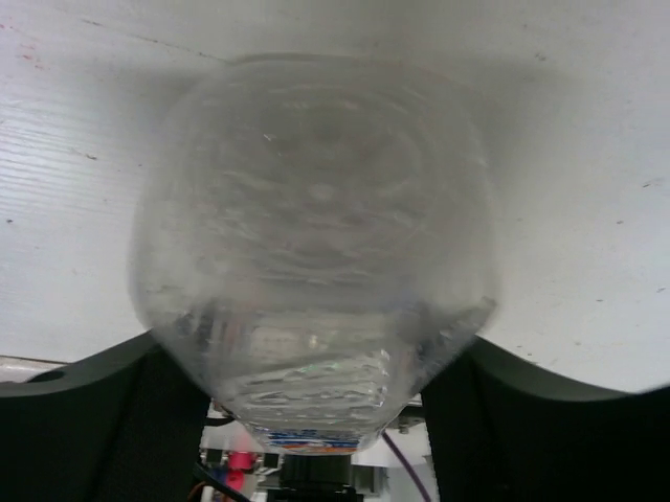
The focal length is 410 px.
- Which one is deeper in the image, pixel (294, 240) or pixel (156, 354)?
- When pixel (156, 354) and pixel (294, 240) are compared by camera distance, the farther is pixel (294, 240).
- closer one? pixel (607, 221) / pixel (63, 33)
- In the depth comparison of pixel (607, 221) and pixel (63, 33), the closer one is pixel (63, 33).
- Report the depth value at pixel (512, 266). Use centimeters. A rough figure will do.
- The estimated depth of pixel (512, 266) from the camera is 16 centimeters.
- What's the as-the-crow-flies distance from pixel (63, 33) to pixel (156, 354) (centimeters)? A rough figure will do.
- distance from pixel (63, 33) to pixel (156, 354) is roughly 8 centimeters
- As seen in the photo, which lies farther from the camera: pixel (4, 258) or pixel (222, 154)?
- Out of pixel (4, 258) and pixel (222, 154), the one further from the camera is pixel (4, 258).
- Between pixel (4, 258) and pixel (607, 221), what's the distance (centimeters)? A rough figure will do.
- The distance of pixel (4, 258) from pixel (607, 221) is about 24 centimeters.
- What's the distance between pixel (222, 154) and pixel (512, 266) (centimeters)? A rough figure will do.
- The 3D distance between pixel (222, 154) and pixel (512, 266) comes to 12 centimeters.
